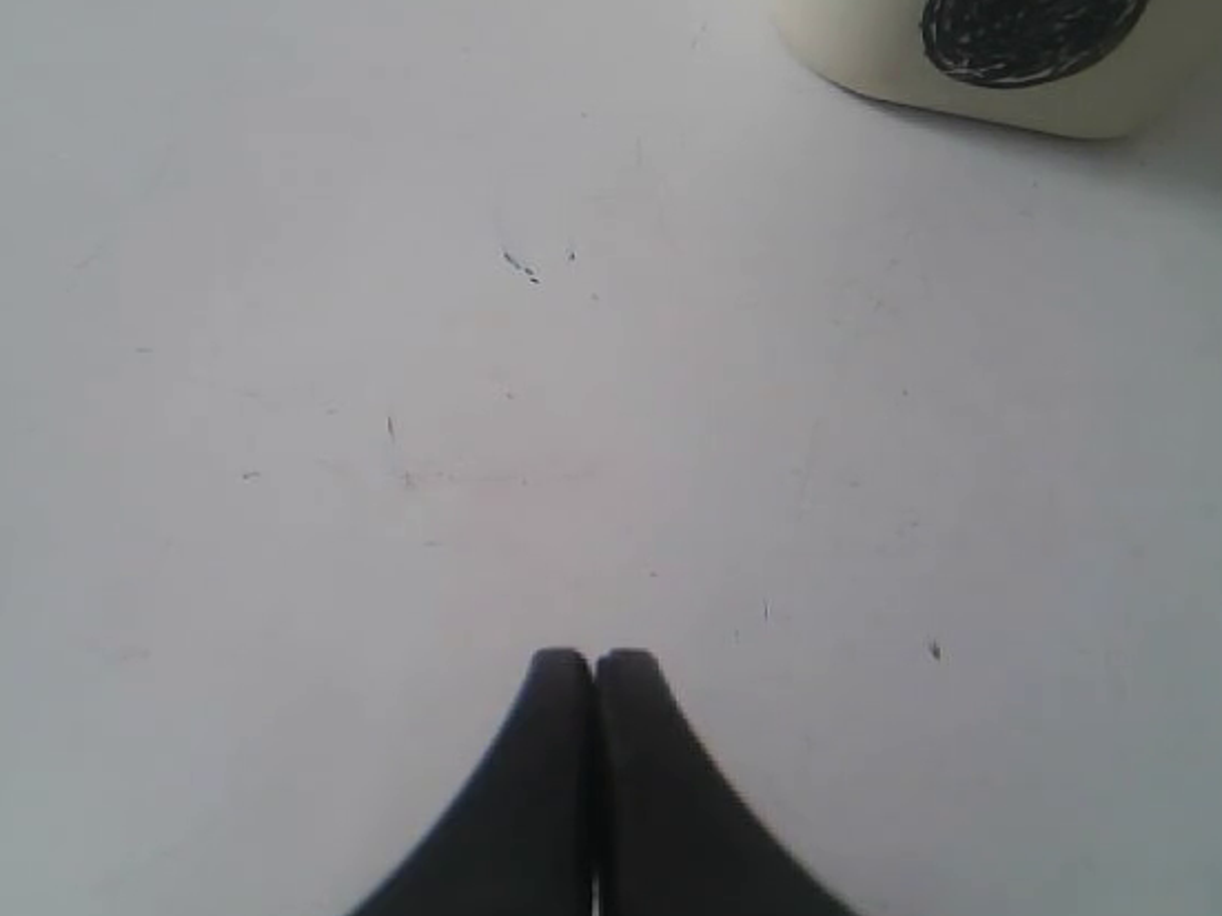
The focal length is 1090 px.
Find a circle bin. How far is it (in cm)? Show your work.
Pixel: (870, 43)
Edges: (790, 47), (1216, 47)
Span in pixels = 1216 − 790 = 426 px
True span ≈ 16.4 cm
Depth = focal length × true span ÷ span in pixels = 1090 × 16.4 ÷ 426 = 42.0 cm
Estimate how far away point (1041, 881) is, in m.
0.247
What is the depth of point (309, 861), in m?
0.211
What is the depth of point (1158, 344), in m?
0.377
